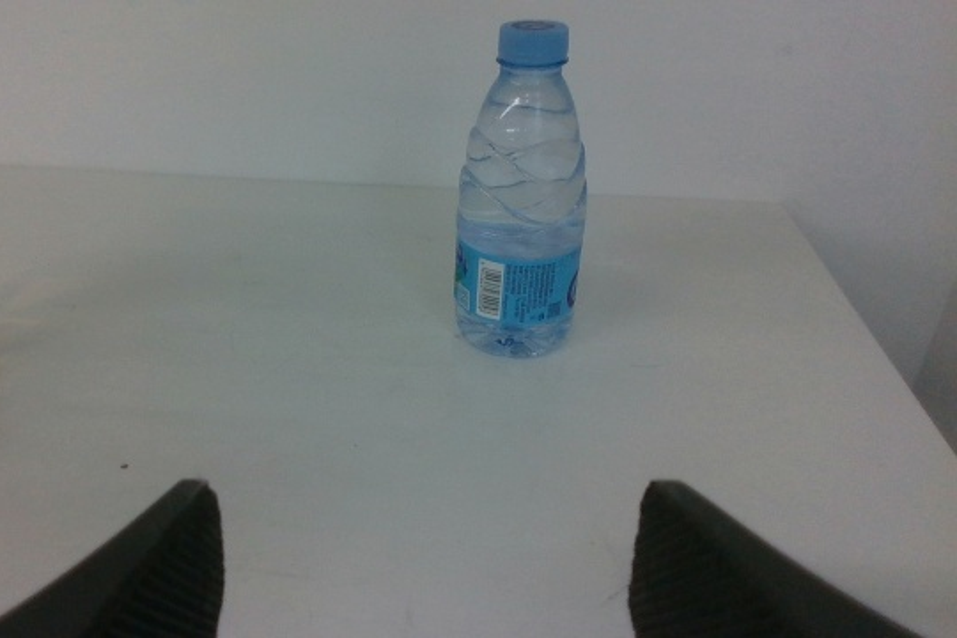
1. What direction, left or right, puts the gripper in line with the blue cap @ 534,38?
Right.
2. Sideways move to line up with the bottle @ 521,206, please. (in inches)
Right: 2.2 inches.
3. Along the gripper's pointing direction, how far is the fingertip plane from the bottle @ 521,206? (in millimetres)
275 millimetres.
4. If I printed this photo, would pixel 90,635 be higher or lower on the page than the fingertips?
Lower.
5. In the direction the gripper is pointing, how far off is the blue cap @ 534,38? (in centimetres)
26.8 centimetres.
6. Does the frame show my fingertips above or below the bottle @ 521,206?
Below.
